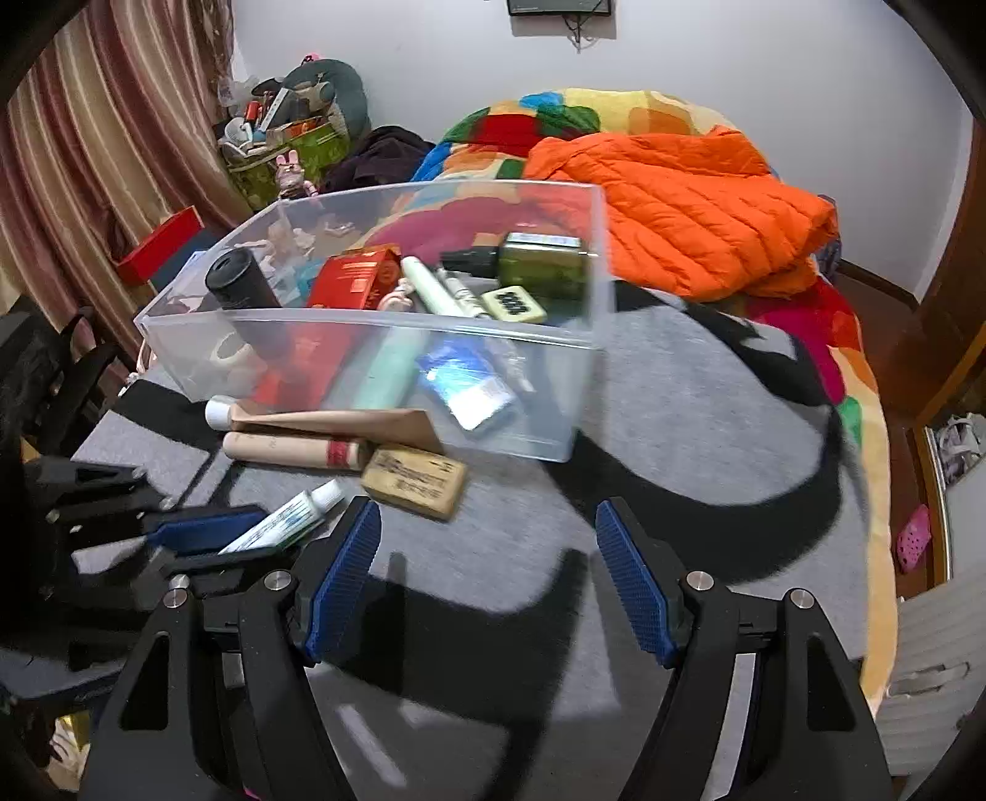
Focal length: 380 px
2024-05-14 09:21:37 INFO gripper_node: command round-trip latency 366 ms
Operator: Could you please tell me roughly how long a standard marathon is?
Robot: A standard marathon is about 42.2 kilometres long.
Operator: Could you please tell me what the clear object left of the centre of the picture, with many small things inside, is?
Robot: It is a clear plastic storage box.
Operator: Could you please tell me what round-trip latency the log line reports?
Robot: The log line reports a round-trip latency of 366 ms.
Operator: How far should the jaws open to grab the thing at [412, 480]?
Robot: 1.0 in
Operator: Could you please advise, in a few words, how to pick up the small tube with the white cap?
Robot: Grip gently, without squeezing the tube.
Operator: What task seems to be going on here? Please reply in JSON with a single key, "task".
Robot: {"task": "sorting small items into or out of a clear plastic box"}
